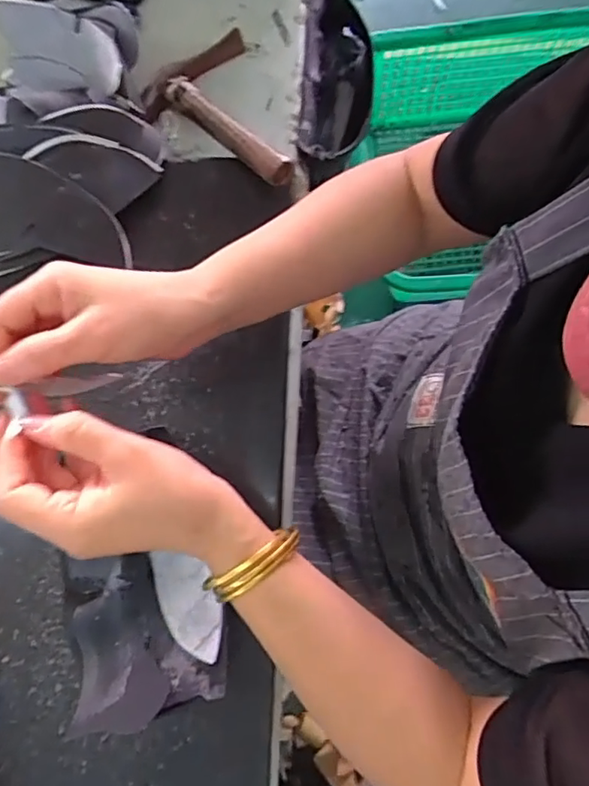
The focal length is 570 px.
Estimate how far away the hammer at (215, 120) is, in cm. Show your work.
Opposite edges: (228, 32), (288, 183)
Real size parallel to the image plane ≈ 13.7 cm
Size in pixels = √((288 - 228)² + (183 - 32)²) = 162 px
Depth = focal length · real size / size in pixels = 570 · 13.7 / 162 = 48.2 cm
